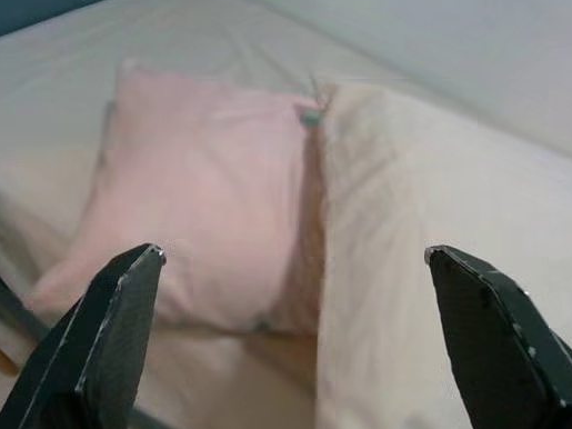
[request] For this image, is the camera closer to pixel 113,50 or not, when compared with pixel 300,255?
[reply] No.
[request] distance from camera to pixel 191,195?
[reply] About 18.0 inches.
[request] Depth reading at pixel 413,135?
[reply] About 16.4 inches.
[request] Compute the depth of pixel 229,225 in camera coordinates.
[reply] About 17.5 inches.
[request] does pixel 392,141 exceed 8 inches in distance from the camera
[reply] Yes.
[request] For this image, determine the depth of pixel 92,217.
[reply] About 18.2 inches.
[request] Can you measure pixel 413,135 to pixel 229,225?
[reply] About 7.6 inches.
[request] What's the distance between pixel 92,217 and pixel 300,255?
[reply] About 8.6 inches.
